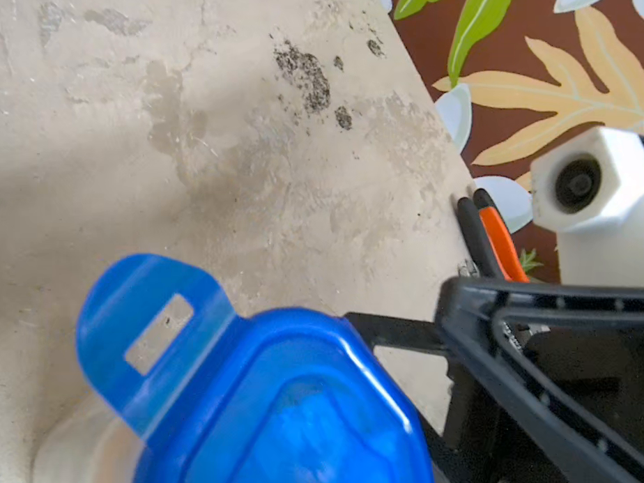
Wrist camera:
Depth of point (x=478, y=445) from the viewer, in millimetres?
185 mm

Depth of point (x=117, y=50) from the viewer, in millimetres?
273 mm

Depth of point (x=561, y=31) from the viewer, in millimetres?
497 mm

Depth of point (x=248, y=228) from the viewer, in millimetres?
302 mm

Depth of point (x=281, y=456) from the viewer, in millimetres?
97 mm

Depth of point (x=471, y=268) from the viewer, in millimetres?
461 mm

